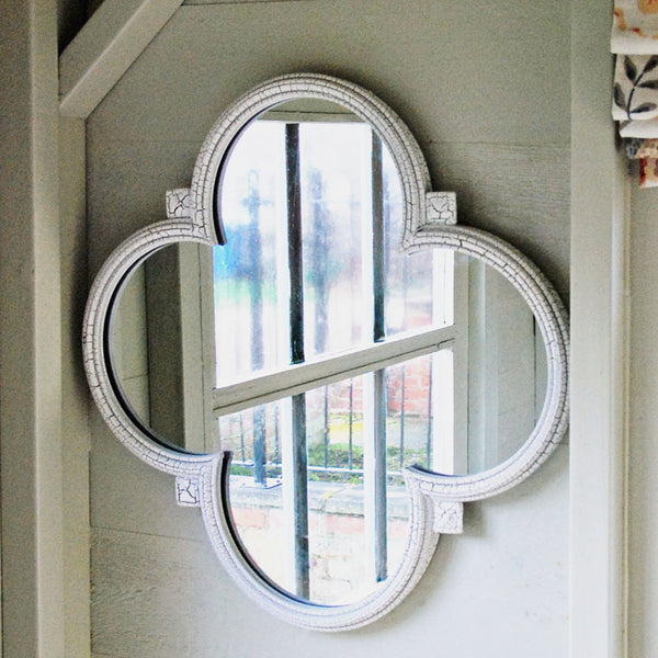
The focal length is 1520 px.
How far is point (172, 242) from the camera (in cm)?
219.8
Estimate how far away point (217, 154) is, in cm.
214.8
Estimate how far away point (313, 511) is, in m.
2.184
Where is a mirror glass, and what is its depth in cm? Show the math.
Pixel: (324, 353)
Edge pixels: (253, 121), (389, 573)
Span in the image = √((389 - 253)² + (573 - 121)²) = 472 px
Actual span ≈ 67.0 cm
Depth = focal length × actual span / span in the image = 1520 × 67.0 / 472 = 215.8 cm
